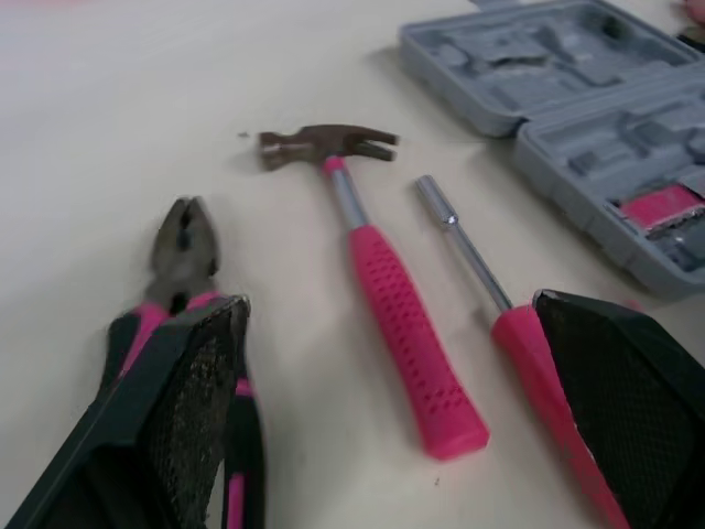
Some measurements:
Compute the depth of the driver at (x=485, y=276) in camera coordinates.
0.187 m
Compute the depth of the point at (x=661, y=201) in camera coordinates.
0.213 m
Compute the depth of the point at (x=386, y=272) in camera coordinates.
0.181 m
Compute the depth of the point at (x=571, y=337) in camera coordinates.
0.087 m
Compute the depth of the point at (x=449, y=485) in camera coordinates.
0.139 m
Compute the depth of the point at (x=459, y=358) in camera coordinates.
0.165 m
